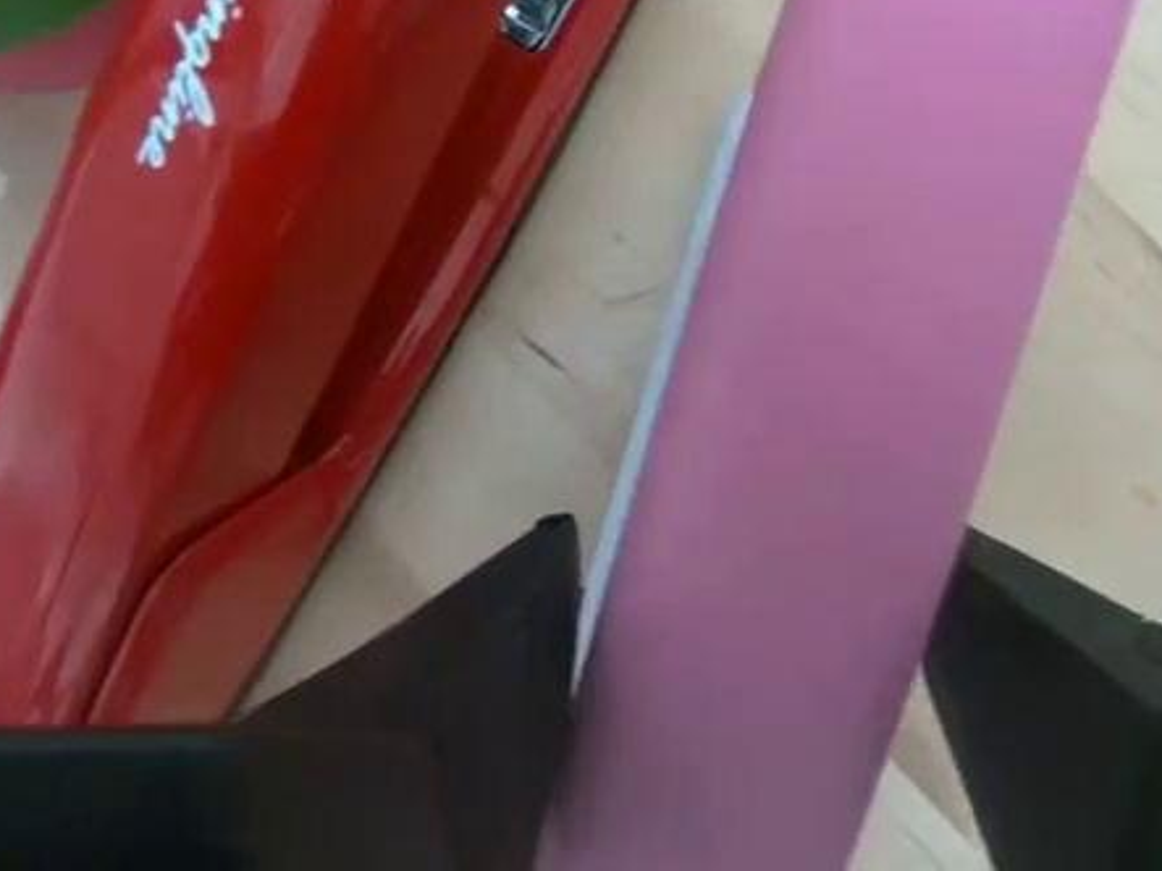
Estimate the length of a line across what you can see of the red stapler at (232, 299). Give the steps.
Physical size: about 5.8 cm
Edge pixels: (54, 206), (416, 396)
Apparent size = sqrt((416 - 54)^2 + (396 - 206)^2) = 409 px
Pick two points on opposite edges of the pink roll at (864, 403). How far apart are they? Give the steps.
Physical size: about 3.1 cm
Edge pixels: (681, 345), (990, 444)
Apparent size = sqrt((990 - 681)^2 + (444 - 345)^2) = 324 px
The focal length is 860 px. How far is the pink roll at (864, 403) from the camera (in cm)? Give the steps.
Depth = focal length * physical size / apparent size = 860 * 3.1 / 324 = 8.2 cm
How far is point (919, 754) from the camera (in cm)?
14.9
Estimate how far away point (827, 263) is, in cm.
7.9
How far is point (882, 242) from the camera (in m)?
0.078
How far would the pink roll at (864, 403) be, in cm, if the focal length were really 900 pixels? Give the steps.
Depth = focal length * physical size / apparent size = 900 * 3.1 / 324 = 8.6 cm
